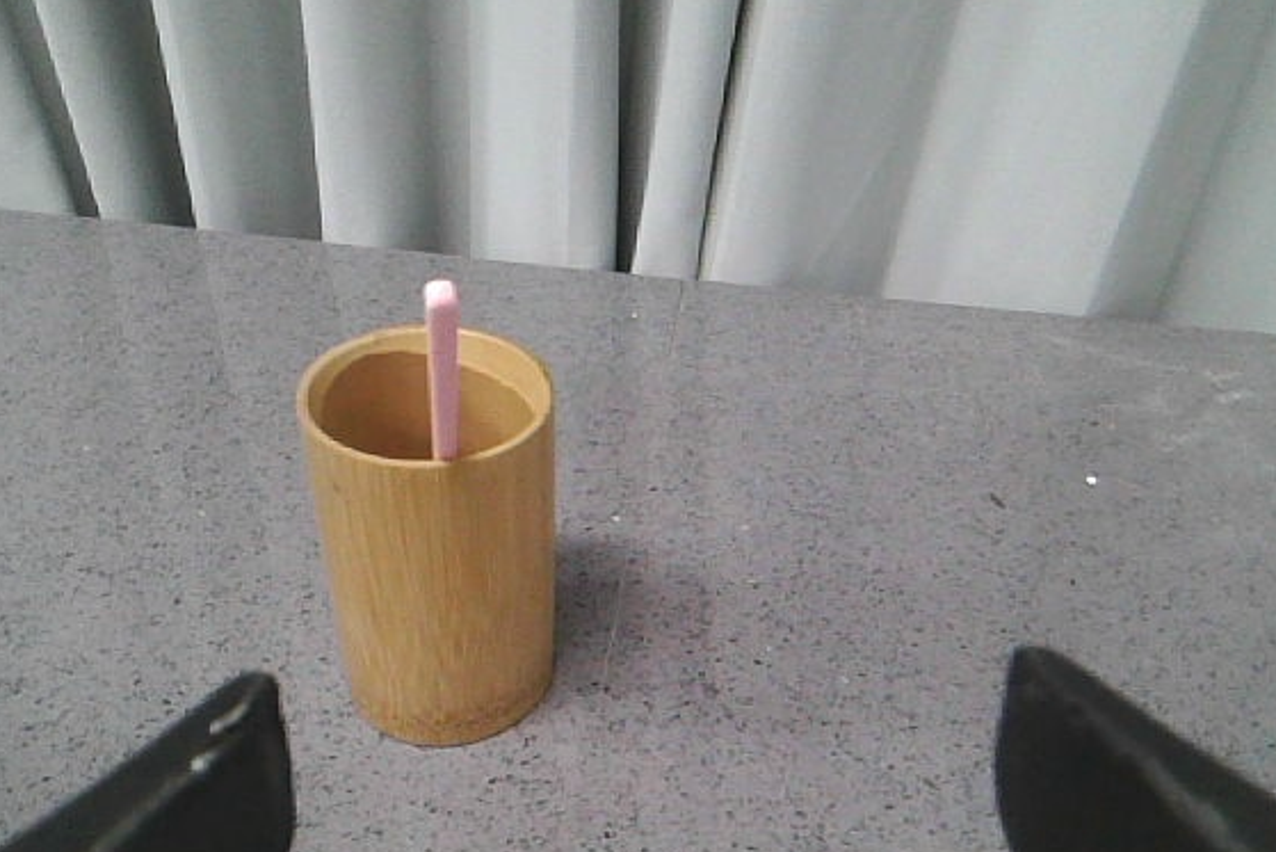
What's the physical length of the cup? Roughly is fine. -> Estimated 0.15 meters.
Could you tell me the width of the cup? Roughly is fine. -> 0.07 meters, roughly.
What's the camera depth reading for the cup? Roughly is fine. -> It's about 0.35 meters away.
